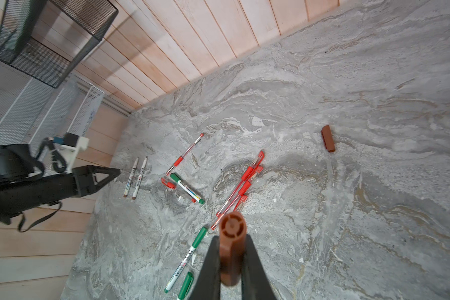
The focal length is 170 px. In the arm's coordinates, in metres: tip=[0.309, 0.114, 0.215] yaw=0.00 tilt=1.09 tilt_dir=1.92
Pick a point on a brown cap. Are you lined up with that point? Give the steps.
Brown cap: at (232, 225)
Spot straight below the gripper: (304, 247)
Error right in the image ~ 0.017 m, ignoring height (the point only appears left of the landing spot because of the viewpoint)
Error up in the image ~ 0.006 m
Image right, in the arm's axes = (cos(yaw), sin(yaw)) = (cos(0.00), sin(0.00)) = (1.000, 0.000)
Image up, in the arm's axes = (-sin(yaw), cos(yaw)) = (0.000, 1.000)
Move = error right * image right + error up * image up = 0.017 * (1.000, 0.000) + 0.006 * (0.000, 1.000) = (0.017, 0.006) m
Target = tip + move = (0.309, 0.114) + (0.017, 0.006) = (0.326, 0.120) m
Distance to move = sqrt(0.017**2 + 0.006**2) = 0.018 m
Lined up (within 0.02 m)? 0.018 < 0.02, so yes
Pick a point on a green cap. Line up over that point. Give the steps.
Green cap: at (203, 230)
Spot straight below the gripper: (304, 247)
Error right in the image ~ -0.182 m
Error up in the image ~ 0.030 m
Image right, in the arm's axes = (cos(yaw), sin(yaw)) = (cos(0.00), sin(0.00)) = (1.000, 0.000)
Image up, in the arm's axes = (-sin(yaw), cos(yaw)) = (0.000, 1.000)
Move = error right * image right + error up * image up = -0.182 * (1.000, 0.000) + 0.030 * (0.000, 1.000) = (-0.182, 0.030) m
Target = tip + move = (0.309, 0.114) + (-0.182, 0.030) = (0.127, 0.144) m
Distance to move = sqrt((-0.182)**2 + 0.030**2) = 0.184 m
Already lined up (within 0.02 m)? 0.184 >= 0.02, so no
